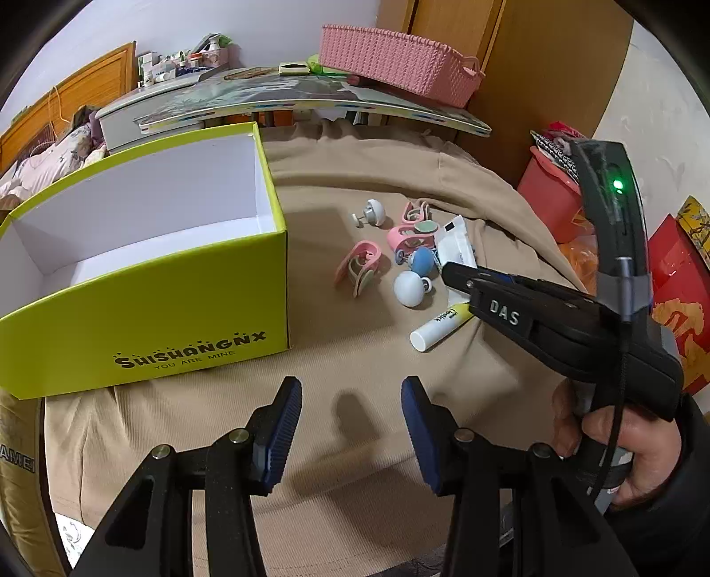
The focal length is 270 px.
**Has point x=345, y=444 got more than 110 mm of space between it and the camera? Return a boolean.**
True

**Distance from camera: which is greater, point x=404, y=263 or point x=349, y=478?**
Point x=404, y=263.

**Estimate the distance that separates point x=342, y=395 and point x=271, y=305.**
71 mm.

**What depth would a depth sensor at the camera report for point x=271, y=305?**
124 mm.

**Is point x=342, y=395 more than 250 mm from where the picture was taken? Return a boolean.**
False

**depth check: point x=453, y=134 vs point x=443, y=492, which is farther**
Point x=453, y=134.

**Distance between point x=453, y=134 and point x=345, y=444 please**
689 mm.

